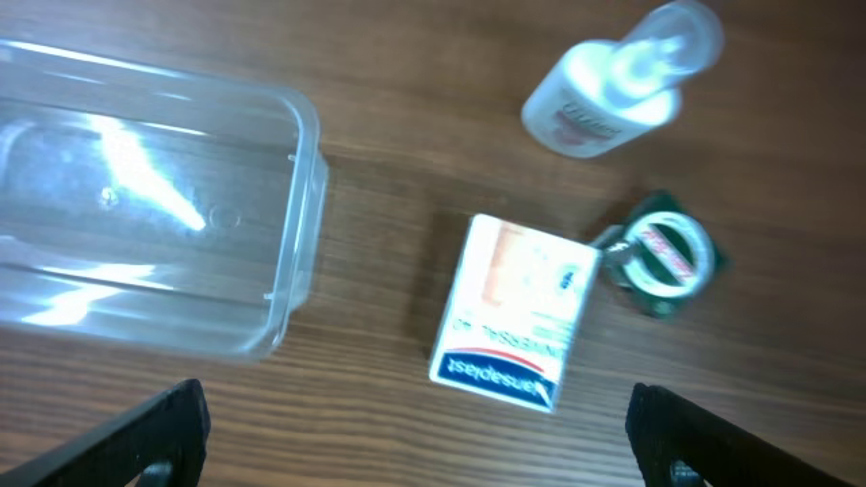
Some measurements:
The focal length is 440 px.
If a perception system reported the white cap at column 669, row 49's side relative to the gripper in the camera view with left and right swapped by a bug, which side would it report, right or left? left
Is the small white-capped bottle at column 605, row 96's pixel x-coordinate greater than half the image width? yes
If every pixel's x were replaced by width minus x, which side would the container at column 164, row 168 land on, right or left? right
